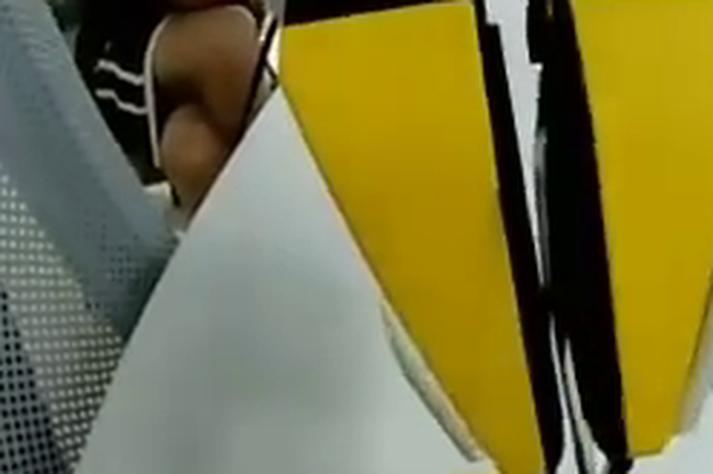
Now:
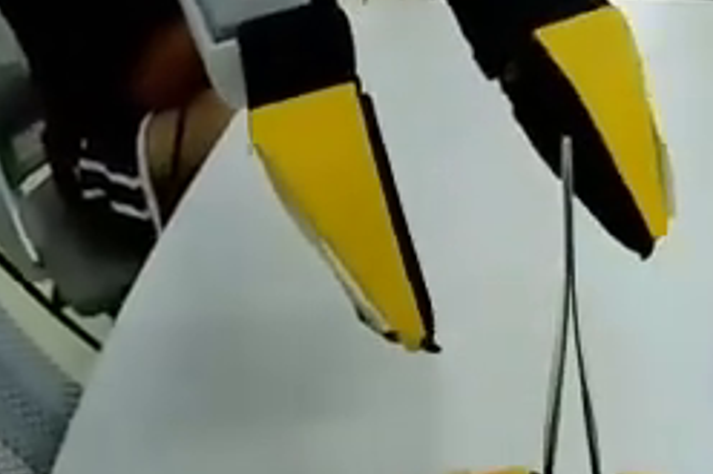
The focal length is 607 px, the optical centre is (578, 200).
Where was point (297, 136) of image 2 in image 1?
moved
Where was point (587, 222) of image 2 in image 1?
hidden
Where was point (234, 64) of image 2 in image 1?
moved
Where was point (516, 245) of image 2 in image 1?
hidden
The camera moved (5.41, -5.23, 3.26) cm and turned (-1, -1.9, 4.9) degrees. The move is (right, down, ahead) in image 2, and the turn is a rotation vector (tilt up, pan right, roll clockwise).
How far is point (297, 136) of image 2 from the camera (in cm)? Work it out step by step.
Match in image 1: it moved, so can't triangulate
Depth by eye ≈ 9.3 cm
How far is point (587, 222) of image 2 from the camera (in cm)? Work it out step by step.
Match in image 1: hidden, so can't triangulate
Depth by eye ≈ 28.7 cm
